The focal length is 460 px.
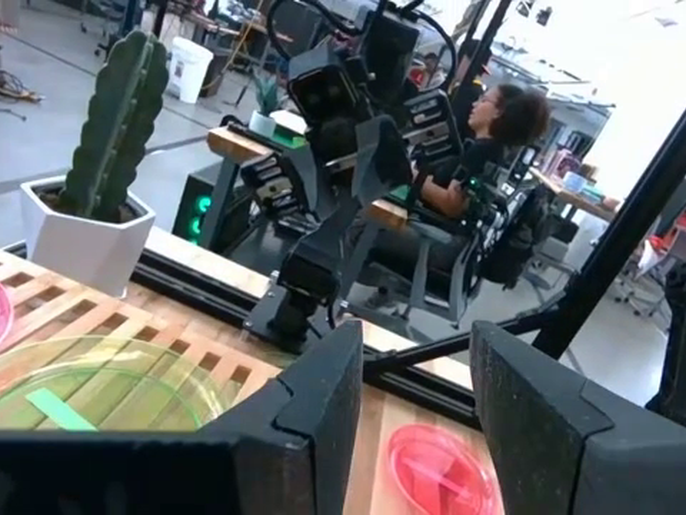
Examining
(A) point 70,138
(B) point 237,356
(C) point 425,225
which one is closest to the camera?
(B) point 237,356

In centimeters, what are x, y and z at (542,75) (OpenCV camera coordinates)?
(214.5, -196.2, 480.9)

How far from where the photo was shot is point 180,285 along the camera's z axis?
0.739 meters

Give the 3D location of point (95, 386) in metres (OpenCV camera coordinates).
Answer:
(-0.164, 0.086, 0.318)

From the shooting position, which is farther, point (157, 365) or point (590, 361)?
point (590, 361)

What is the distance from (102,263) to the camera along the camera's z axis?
22.91 inches

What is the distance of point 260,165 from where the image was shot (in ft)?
1.332

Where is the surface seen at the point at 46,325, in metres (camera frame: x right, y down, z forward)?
(-0.213, 0.049, 0.349)

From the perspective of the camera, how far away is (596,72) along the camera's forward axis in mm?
4448

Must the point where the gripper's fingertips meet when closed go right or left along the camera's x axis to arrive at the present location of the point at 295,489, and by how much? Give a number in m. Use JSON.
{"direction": "left", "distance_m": 0.024}

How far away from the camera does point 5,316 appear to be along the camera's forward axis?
0.343m

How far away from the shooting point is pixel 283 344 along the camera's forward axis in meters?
0.708

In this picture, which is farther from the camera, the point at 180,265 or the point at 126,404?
the point at 180,265

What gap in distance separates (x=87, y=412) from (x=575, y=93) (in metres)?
5.350

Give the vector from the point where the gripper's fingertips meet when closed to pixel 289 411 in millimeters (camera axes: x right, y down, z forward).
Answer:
(-26, 1, -44)

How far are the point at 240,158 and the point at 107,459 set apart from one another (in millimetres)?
1685

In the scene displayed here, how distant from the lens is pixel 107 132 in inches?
21.65

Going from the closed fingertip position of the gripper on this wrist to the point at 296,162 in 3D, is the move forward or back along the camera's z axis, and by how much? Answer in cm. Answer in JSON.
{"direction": "forward", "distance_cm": 27.7}

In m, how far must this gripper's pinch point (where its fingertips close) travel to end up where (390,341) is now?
0.723

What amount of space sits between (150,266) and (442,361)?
1.684ft

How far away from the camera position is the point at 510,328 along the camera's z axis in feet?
2.149

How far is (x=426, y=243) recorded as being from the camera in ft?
5.930

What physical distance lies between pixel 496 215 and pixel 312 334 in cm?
110.7

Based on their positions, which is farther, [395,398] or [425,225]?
[425,225]

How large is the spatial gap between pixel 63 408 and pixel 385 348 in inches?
21.66

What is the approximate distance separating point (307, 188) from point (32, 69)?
498.2 centimetres

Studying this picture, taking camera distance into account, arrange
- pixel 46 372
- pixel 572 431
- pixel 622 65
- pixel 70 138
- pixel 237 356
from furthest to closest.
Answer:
pixel 622 65 > pixel 70 138 > pixel 237 356 > pixel 46 372 > pixel 572 431
